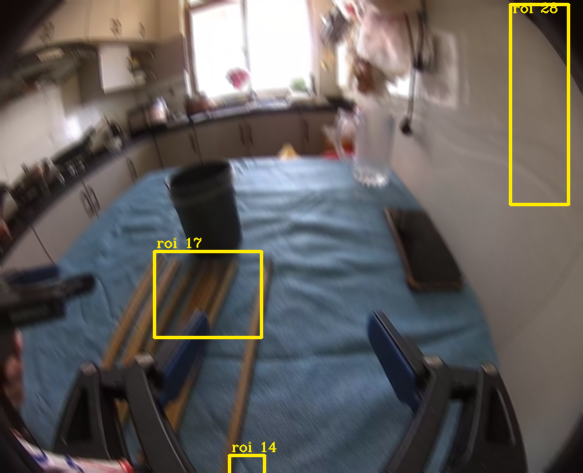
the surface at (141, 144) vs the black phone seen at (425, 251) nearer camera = the black phone seen at (425, 251)
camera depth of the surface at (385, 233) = 0.30 m
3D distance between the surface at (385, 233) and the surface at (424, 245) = 0.06 m
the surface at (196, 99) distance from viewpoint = 1.43 m
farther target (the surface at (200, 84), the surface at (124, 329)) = the surface at (200, 84)
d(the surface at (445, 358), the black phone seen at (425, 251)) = 0.14 m
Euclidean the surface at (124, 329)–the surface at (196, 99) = 1.92 m
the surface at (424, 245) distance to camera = 0.26 m
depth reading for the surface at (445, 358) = 0.15 m
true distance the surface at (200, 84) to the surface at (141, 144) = 0.95 m
